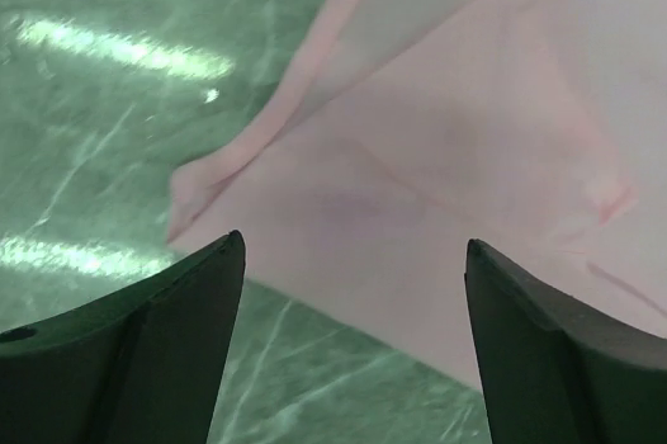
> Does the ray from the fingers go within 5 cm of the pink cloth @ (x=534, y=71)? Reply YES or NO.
NO
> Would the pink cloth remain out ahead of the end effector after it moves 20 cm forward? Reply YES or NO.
NO
